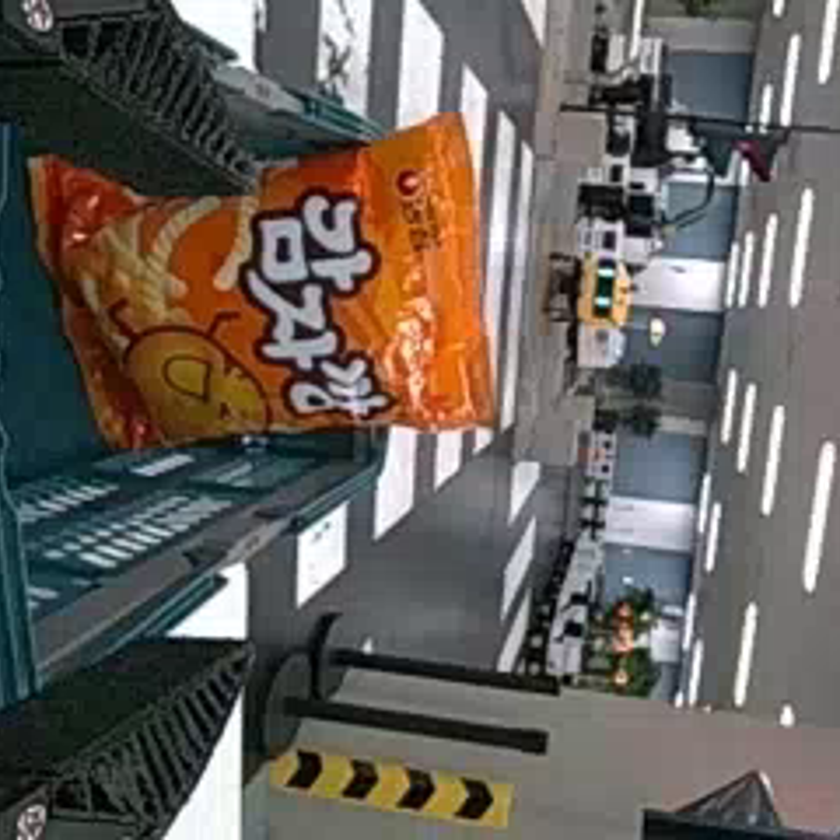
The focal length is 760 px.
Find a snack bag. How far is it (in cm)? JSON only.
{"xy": [271, 309], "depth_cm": 38.1}
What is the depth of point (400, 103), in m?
3.007
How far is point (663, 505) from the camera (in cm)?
1281.1
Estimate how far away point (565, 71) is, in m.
6.310
